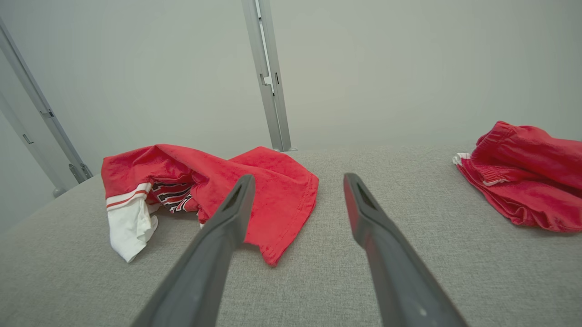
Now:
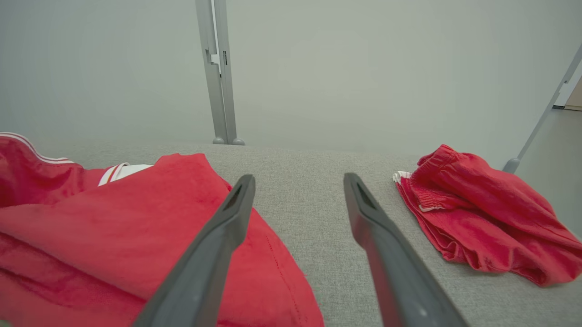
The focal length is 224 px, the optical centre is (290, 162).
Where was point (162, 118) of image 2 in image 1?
[227, 138]
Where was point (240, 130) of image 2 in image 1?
[294, 138]
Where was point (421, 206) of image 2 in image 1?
[485, 181]
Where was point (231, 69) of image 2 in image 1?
[282, 87]
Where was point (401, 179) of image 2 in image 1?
[461, 160]
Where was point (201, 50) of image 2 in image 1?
[256, 75]
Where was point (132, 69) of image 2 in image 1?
[201, 100]
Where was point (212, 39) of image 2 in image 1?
[264, 64]
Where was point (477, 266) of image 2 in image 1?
[547, 225]
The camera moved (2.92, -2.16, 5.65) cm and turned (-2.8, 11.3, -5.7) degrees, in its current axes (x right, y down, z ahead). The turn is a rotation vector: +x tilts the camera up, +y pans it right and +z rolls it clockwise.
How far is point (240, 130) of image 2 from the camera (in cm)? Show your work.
Same point in image 1: (294, 138)
Lens distortion: small
With the camera's turn undone = (294, 138) rotated by (2.8, -11.3, 5.7) degrees = (252, 125)
Disparity in x = 252 − 240 = 12 px
Pixels from centre = 252 − 290 = -38 px
Depth = (focal length × move right − pixels from centre × move ahead) ÷ disparity = (224 × 2.92 − (-38) × 5.65) ÷ 12 = (654.08 − (-214.7)) ÷ 12 = 868.78 ÷ 12 = 72.4 cm
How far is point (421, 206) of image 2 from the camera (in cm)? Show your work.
Same point in image 1: (485, 181)
Lens distortion: small
With the camera's turn undone = (485, 181) rotated by (2.8, -11.3, 5.7) degrees = (416, 183)
Disparity in y = 183 − 206 = -23 px
Pixels from centre = 183 − 162 = 21 px
Depth = (focal length × move down − pixels from centre × move ahead) ÷ disparity = (224 × (-2.16) − 21 × 5.65) ÷ (-23) = (-483.84 − 118.65) ÷ (-23) = -602.49 ÷ (-23) = 26.2 cm
